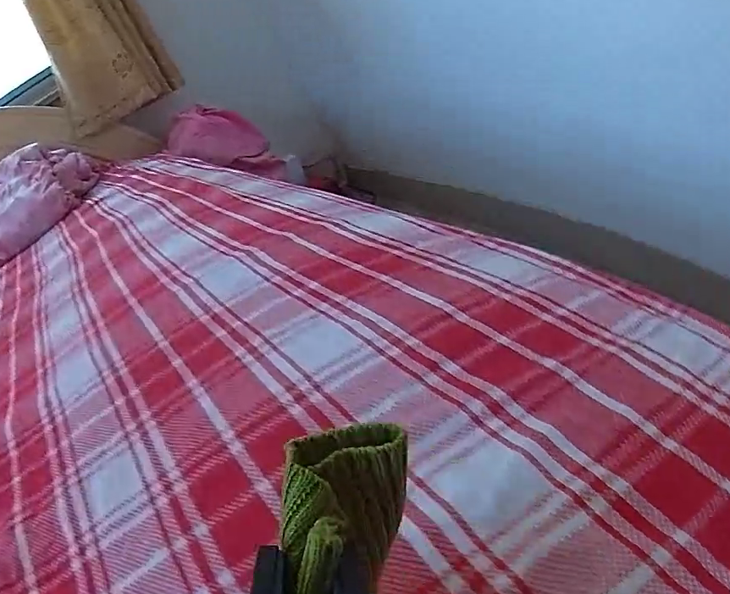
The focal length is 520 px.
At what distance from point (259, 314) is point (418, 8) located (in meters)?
1.09

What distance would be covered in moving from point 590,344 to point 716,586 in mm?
162

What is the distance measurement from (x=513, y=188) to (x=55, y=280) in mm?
1087

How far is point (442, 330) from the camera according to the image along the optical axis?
340 millimetres

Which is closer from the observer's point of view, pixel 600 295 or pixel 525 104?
pixel 600 295

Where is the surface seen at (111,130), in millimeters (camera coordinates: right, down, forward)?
(-762, -565, 1451)

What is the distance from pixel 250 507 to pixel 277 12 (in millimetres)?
1804

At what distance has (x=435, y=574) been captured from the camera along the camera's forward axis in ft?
0.64

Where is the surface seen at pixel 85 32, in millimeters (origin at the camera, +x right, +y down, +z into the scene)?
(-778, -857, 1268)

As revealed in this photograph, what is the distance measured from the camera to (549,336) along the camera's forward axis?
309 mm

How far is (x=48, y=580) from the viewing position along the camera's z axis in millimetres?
245

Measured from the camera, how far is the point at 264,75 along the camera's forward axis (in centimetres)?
176.6

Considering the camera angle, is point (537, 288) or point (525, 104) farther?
point (525, 104)

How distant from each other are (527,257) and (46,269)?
783mm

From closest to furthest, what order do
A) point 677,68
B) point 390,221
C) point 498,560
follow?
point 498,560 → point 390,221 → point 677,68

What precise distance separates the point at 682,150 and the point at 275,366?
0.89 meters

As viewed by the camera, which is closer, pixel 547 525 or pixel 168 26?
pixel 547 525

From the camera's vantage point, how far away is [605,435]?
234mm

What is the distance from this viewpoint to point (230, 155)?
4.739 feet

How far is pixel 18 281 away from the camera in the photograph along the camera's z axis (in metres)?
0.83

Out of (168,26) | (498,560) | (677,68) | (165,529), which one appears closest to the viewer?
(498,560)

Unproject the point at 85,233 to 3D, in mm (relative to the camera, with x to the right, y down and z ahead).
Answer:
(-504, -141, 863)

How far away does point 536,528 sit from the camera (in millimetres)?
201
